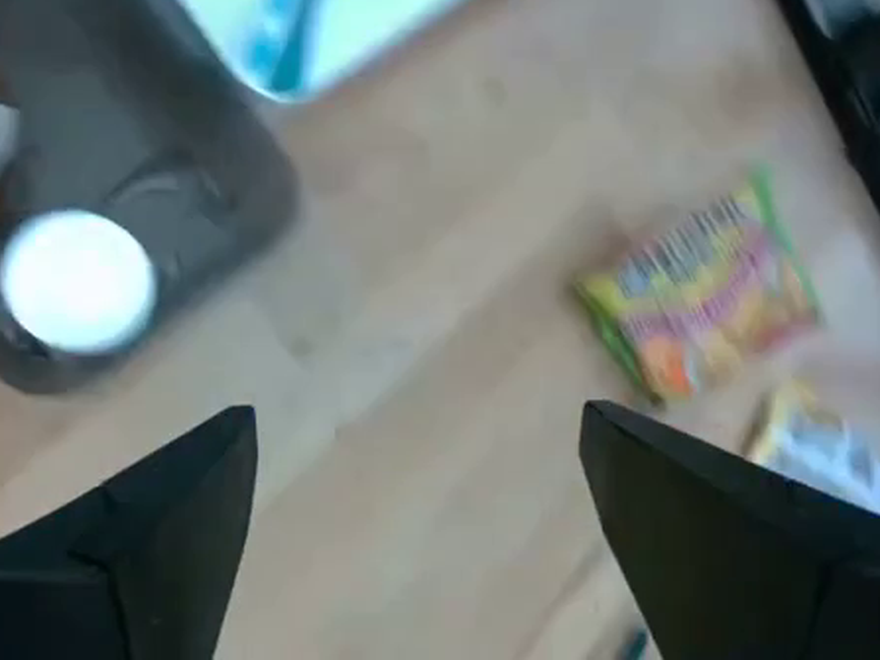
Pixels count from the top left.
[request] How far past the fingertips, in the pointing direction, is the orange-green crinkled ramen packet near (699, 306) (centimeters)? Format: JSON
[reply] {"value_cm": 29.7}
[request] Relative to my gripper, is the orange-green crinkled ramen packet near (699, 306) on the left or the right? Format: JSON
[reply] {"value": "right"}
